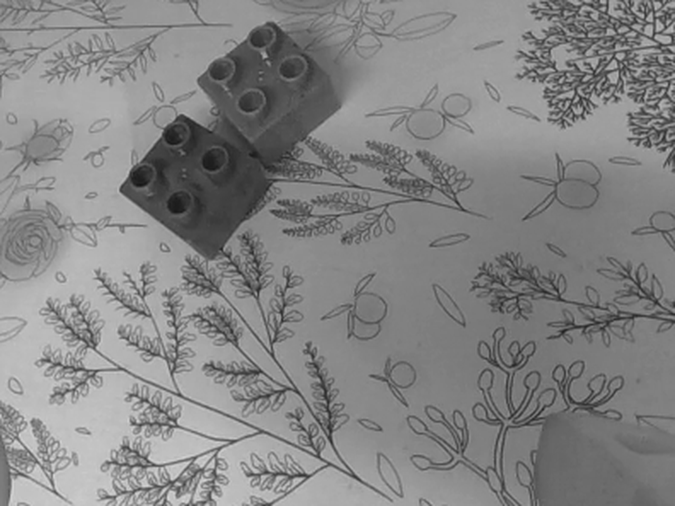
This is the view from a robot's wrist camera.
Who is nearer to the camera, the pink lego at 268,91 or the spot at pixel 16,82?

pink lego at 268,91

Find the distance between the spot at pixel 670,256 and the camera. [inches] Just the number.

7.2

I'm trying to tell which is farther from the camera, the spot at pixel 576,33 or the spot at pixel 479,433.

spot at pixel 576,33

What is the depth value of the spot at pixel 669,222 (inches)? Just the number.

7.3

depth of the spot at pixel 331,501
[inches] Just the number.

7.1

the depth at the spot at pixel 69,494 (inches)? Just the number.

7.5

